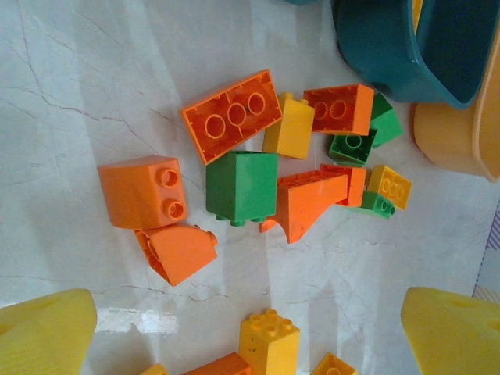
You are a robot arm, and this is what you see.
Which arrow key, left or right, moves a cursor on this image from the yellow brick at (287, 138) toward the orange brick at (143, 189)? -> Left.
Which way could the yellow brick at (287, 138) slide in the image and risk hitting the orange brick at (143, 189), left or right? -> Left.
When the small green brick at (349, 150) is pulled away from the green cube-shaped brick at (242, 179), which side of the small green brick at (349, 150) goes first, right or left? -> Right.
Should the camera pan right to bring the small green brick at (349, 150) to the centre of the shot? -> Yes.
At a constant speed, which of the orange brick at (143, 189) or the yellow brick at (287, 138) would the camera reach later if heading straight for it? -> The yellow brick.
